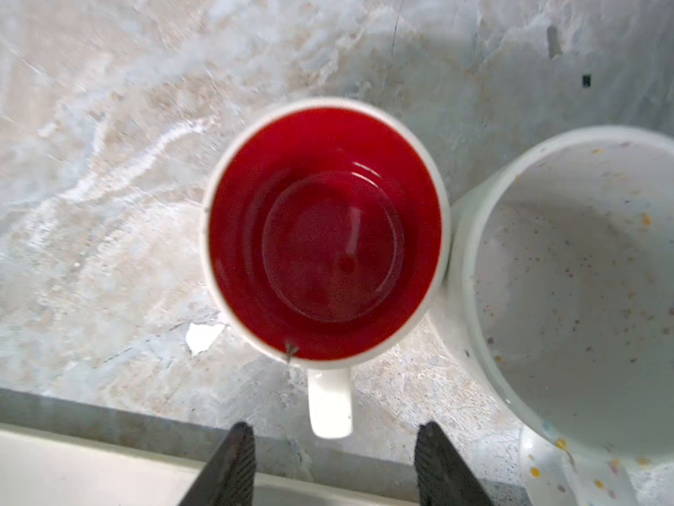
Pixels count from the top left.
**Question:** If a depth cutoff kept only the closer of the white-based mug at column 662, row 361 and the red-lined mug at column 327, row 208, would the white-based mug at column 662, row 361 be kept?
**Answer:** yes

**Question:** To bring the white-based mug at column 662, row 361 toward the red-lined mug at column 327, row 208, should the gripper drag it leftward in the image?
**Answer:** yes

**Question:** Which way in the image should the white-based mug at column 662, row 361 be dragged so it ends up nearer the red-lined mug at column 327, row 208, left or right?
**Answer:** left

